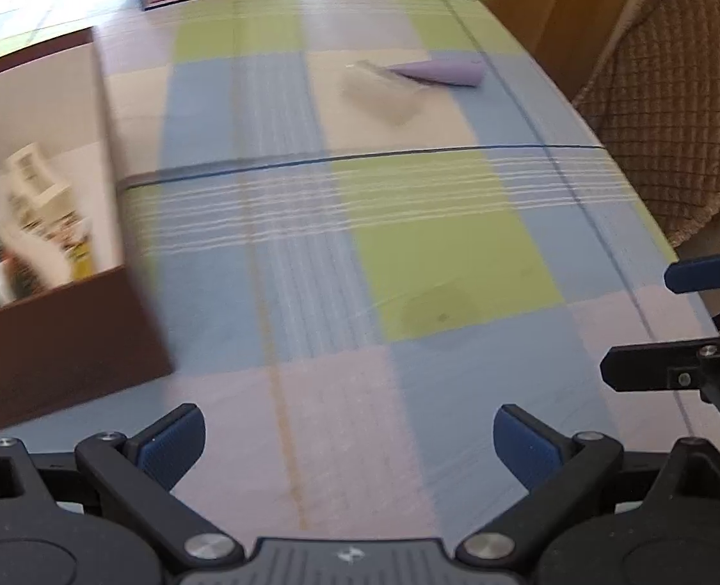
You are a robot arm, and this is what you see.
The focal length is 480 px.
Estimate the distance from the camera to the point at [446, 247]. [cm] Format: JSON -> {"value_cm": 36.1}
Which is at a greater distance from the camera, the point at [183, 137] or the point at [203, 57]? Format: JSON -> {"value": "point at [203, 57]"}
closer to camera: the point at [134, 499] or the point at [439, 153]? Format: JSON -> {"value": "point at [134, 499]"}
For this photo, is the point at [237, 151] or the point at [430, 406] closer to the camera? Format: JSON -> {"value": "point at [430, 406]"}
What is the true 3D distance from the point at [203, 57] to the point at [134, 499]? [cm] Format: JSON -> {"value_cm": 50.0}
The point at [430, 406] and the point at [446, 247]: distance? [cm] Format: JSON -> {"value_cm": 12.8}
